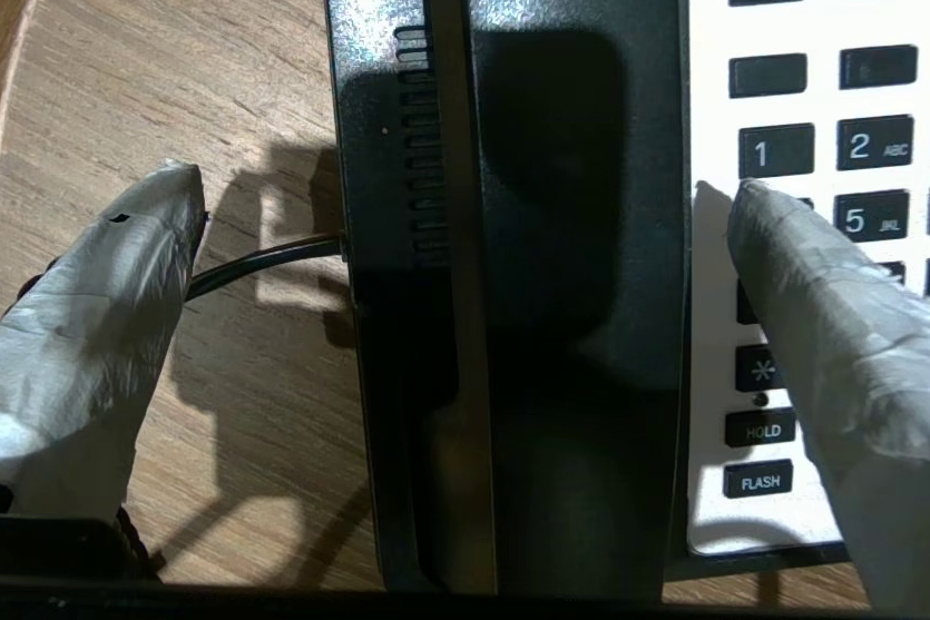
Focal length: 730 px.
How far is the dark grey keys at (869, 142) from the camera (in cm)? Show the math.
Actual span ≈ 1.6 cm
Edge pixels: (837, 145), (912, 140)
Apparent span = √((912 − 837)² + (145 − 140)²) = 75 px
Depth = focal length × actual span / apparent span = 730 × 1.6 / 75 = 15.6 cm
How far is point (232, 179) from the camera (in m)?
0.18
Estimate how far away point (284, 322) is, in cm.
18.4
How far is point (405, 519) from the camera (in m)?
0.17
